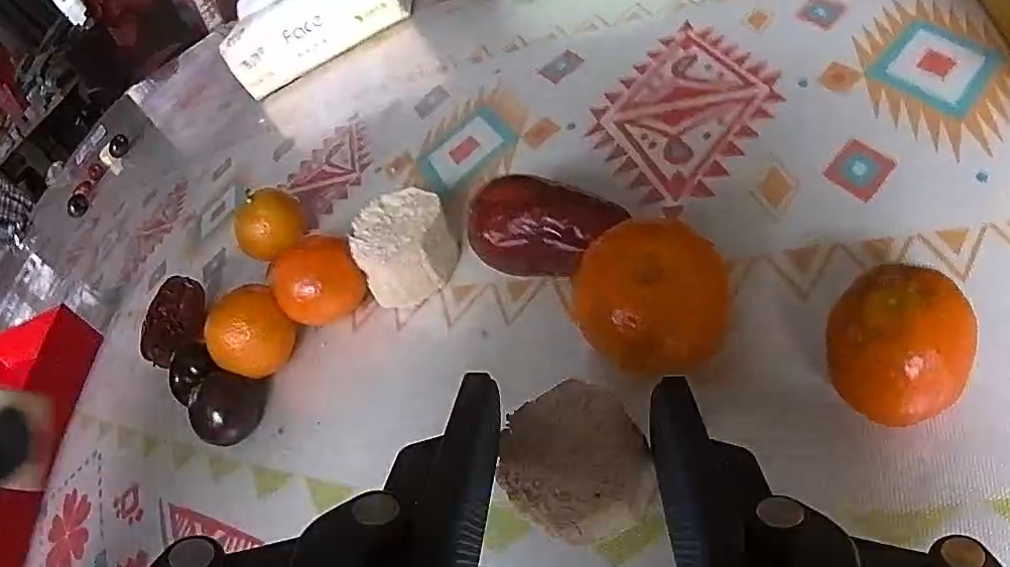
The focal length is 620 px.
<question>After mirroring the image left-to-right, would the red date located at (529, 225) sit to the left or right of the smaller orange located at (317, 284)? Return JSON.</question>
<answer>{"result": "left"}</answer>
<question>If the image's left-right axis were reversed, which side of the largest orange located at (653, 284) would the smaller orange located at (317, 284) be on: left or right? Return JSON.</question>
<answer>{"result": "right"}</answer>
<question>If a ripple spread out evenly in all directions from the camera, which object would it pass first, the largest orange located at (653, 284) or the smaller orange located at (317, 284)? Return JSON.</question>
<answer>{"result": "the largest orange"}</answer>
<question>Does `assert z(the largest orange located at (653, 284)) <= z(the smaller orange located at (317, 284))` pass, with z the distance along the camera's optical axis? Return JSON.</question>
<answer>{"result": "yes"}</answer>
